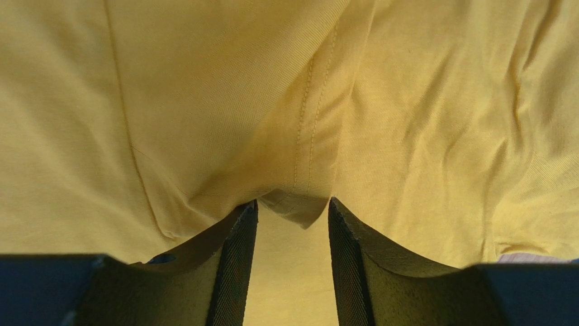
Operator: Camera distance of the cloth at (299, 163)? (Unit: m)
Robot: 0.144 m
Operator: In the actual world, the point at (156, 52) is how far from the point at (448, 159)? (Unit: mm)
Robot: 157 mm
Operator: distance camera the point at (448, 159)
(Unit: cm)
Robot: 16.6 cm
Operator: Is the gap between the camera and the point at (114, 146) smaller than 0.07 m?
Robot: no
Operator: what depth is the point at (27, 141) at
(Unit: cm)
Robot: 12.4 cm
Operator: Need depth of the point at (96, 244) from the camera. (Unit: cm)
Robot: 14.8 cm
